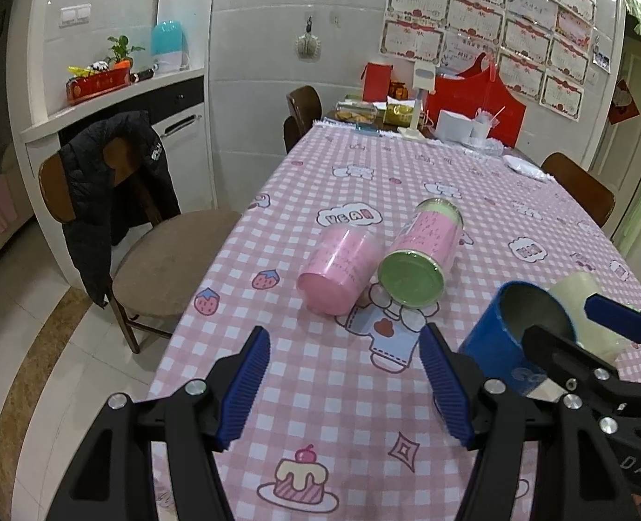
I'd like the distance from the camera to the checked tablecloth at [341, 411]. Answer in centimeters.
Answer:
approx. 19.8 cm
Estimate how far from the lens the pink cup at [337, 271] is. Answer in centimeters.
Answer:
approx. 23.9 cm
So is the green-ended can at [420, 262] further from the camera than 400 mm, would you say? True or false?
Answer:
false
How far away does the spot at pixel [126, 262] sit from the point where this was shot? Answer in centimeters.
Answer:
approx. 73.0 cm
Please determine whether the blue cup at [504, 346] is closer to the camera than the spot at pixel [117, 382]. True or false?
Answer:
true
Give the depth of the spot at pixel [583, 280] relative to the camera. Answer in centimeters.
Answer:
approx. 21.4 cm
